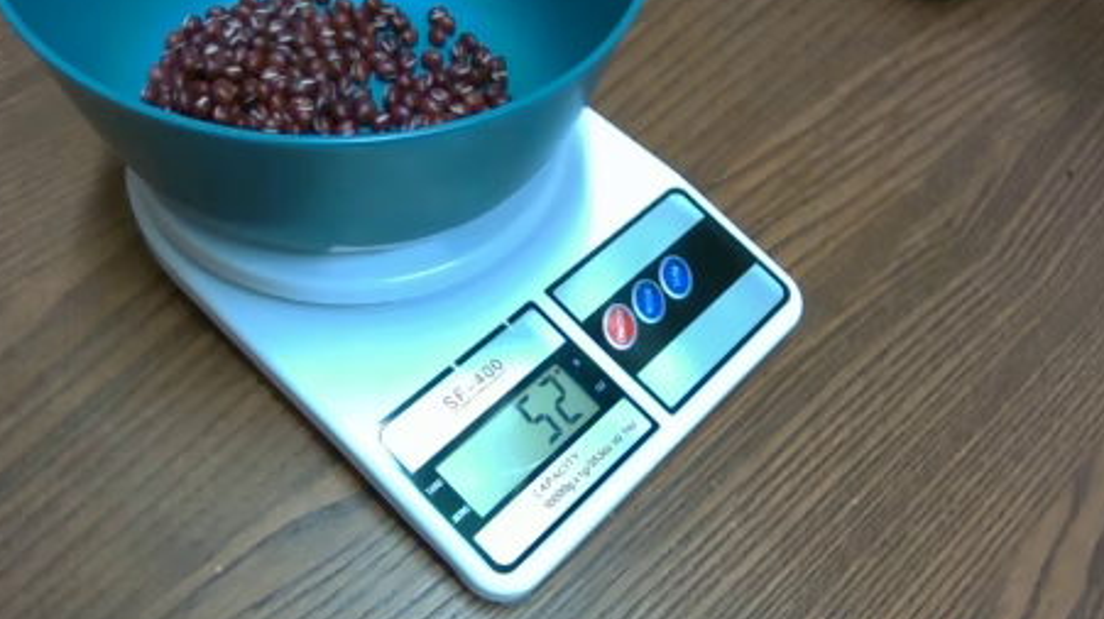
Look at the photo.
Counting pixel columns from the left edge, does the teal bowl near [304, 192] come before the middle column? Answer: yes
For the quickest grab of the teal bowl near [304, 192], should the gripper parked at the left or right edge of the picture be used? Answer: left
